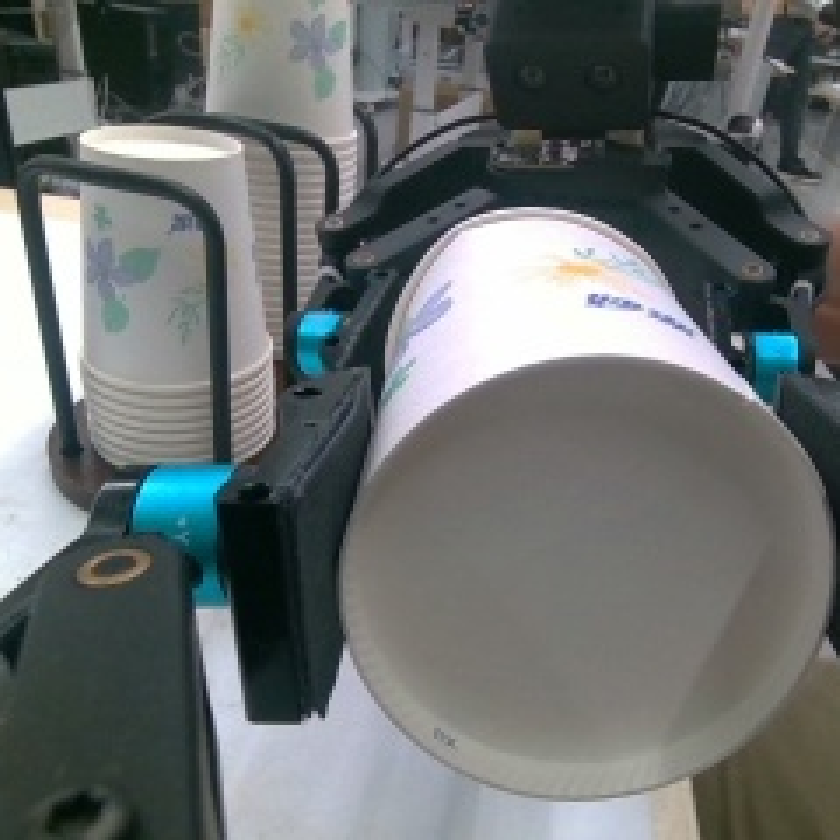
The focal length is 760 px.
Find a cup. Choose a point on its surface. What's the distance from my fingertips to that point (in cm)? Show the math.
Where the fingertips would meet: at (568, 470), depth ≈ 11.4 cm
Cup: at (589, 568), depth ≈ 8.3 cm
Ahead = object depth - fingertip depth = 8.3 - 11.4 = -3.1 cm
Right of the fingertips ≈ 0.0 cm
Down from the fingertips ≈ 0.9 cm
Distance = sqrt(ahead^2 + right^2 + down^2) = sqrt((-3.1)^2 + 0.0^2 + 0.9^2) = 3.2 cm
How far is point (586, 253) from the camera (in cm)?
11.9
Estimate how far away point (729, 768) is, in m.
0.335
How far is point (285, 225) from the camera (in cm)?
30.4
